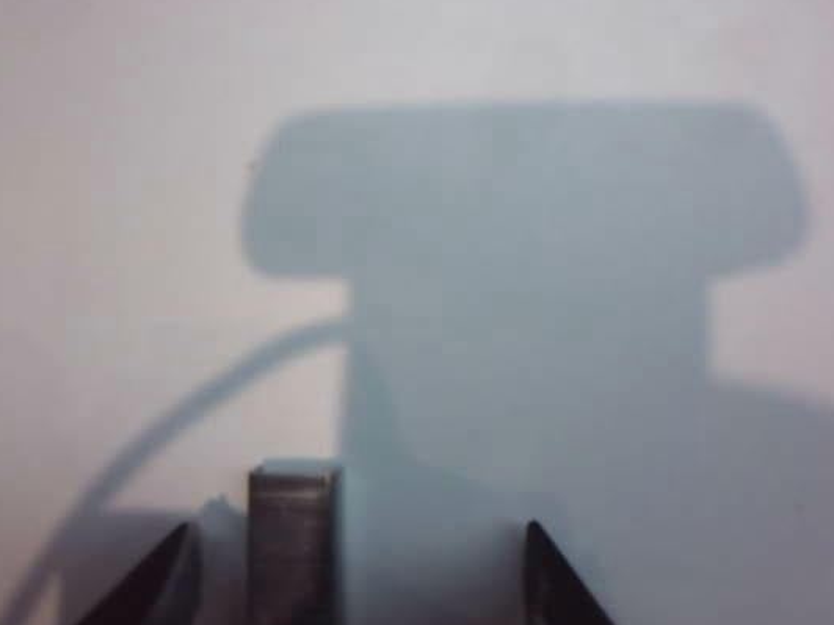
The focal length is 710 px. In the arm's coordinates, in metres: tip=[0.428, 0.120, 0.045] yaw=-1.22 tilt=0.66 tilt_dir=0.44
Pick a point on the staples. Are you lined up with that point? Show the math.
Staples: pixel (292, 558)
Spot straight below the gripper: (366, 529)
Error right in the image: about -0.009 m
Error up in the image: about -0.002 m
Image right, in the arm's axes = (cos(yaw), sin(yaw)) = (cos(-1.22), sin(-1.22)) = (0.344, -0.939)
Image up, in the arm's axes = (-sin(yaw), cos(yaw)) = (0.939, 0.344)
Move = error right * image right + error up * image up = -0.009 * (0.344, -0.939) + (-0.002) * (0.939, 0.344) = (-0.005, 0.008) m
Target = tip + move = (0.428, 0.120) + (-0.005, 0.008) = (0.423, 0.128) m
Length of the move = sqrt((-0.005)^2 + 0.008^2) = 0.009 m
Lined up (within 0.02 m)? 0.009 < 0.02, so yes
